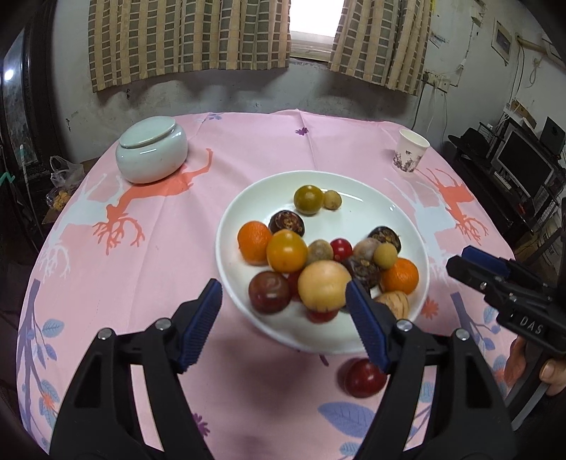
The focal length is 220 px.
To shove the paper cup toward the middle of the image, which side of it do you press on, right or left?
Right.
In a left-right flipped copy of this picture, which side would the paper cup be on relative to the orange-yellow tomato near column 287, row 251, right or left?
Left.
